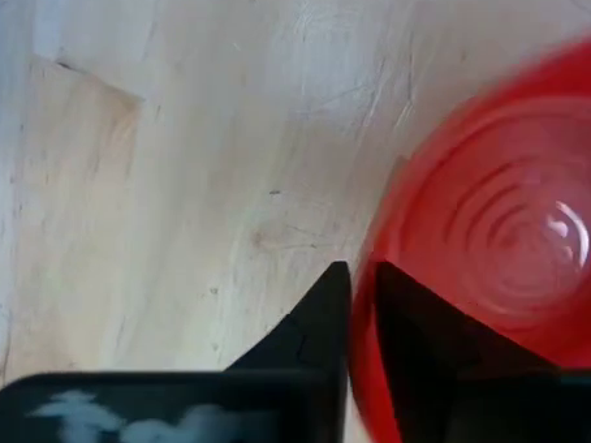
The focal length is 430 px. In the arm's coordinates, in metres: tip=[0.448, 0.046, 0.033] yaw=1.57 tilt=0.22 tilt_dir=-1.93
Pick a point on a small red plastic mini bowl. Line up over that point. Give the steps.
Small red plastic mini bowl: at (561, 219)
Going straight down, the gripper lands at: (380, 244)
Error right in the image: about 0.053 m
Error up in the image: about 0.012 m
Image right, in the arm's axes = (cos(yaw), sin(yaw)) = (cos(1.57), sin(1.57)) = (0.001, 1.000)
Image up, in the arm's axes = (-sin(yaw), cos(yaw)) = (-1.000, 0.001)
Move = error right * image right + error up * image up = 0.053 * (0.001, 1.000) + 0.012 * (-1.000, 0.001) = (-0.012, 0.053) m
New position = tip + move = (0.448, 0.046) + (-0.012, 0.053) = (0.436, 0.099) m
Length of the move = sqrt((-0.012)^2 + 0.053^2) = 0.054 m
Lined up to begin with (within 0.02 m)? 0.054 >= 0.02, so no
